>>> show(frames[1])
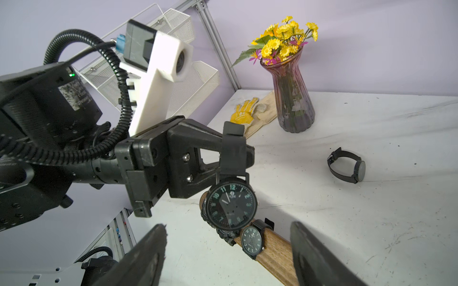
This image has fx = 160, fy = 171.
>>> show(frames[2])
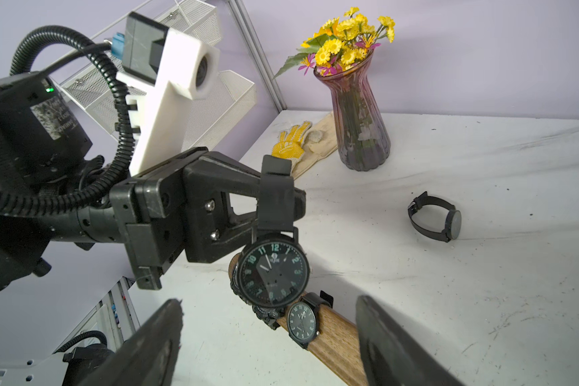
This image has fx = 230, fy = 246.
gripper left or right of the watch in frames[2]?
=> left
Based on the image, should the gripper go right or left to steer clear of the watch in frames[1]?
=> left
